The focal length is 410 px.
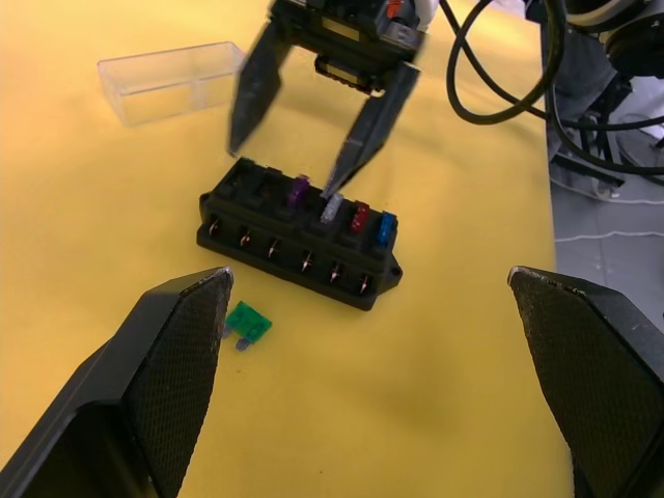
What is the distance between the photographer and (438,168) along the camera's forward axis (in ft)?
0.915

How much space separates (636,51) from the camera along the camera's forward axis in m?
0.274

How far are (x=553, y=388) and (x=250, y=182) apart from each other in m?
0.154

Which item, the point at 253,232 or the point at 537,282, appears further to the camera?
the point at 253,232

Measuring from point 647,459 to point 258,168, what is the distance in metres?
0.179

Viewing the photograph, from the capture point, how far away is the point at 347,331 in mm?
192

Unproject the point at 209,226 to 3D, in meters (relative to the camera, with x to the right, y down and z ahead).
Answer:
(-0.058, -0.010, 0.194)

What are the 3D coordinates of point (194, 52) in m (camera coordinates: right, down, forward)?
(-0.093, -0.131, 0.273)

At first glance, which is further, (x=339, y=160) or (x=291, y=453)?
(x=339, y=160)

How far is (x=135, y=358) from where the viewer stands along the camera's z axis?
0.199 ft

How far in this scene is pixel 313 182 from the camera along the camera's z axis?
24.7cm

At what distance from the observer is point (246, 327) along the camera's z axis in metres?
0.177

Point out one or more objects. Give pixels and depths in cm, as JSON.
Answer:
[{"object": "fuse box", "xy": [300, 245], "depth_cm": 18.8}]

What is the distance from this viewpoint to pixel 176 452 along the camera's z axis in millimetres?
69

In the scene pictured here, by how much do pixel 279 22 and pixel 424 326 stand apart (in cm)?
17.1

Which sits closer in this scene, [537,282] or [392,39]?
[537,282]

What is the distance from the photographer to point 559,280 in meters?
0.085
